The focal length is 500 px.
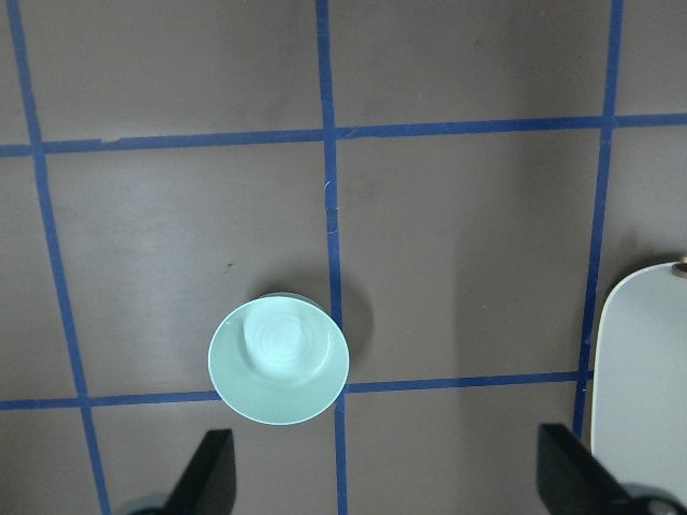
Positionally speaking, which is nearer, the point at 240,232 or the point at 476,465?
the point at 240,232

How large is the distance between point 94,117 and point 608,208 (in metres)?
0.45

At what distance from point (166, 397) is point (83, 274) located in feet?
0.46

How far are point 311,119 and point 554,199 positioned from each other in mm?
221

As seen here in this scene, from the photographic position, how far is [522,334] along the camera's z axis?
18.50 inches

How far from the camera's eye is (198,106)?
41.0 cm

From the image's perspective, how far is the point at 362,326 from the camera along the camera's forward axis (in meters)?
0.46

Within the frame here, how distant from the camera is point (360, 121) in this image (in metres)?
0.42

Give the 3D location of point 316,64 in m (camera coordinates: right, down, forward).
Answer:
(-0.024, -0.156, 0.404)

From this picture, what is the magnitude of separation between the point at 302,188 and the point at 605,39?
27.7 cm

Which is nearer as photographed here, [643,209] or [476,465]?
[643,209]

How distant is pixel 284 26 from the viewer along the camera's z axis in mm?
397

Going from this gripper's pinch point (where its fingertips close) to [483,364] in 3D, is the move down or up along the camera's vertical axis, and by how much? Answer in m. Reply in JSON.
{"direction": "down", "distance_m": 0.044}

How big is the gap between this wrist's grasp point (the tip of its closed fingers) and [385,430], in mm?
352

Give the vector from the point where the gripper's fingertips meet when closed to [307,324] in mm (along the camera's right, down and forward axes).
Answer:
(-47, 4, 298)

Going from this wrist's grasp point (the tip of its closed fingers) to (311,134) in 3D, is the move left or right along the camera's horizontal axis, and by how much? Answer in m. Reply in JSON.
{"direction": "left", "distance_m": 0.040}

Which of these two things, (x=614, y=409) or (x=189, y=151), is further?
(x=614, y=409)

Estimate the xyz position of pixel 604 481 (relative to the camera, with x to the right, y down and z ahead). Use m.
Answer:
(0.059, 0.051, 0.112)

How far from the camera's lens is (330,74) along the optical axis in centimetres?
40.7

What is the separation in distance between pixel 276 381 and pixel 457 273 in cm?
19.6

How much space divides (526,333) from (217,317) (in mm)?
288

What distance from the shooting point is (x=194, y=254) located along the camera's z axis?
17.41 inches

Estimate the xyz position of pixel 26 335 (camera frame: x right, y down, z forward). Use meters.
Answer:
(-0.294, 0.071, 0.457)

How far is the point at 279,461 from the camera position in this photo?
0.50m

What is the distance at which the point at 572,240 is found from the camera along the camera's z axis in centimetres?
44.8
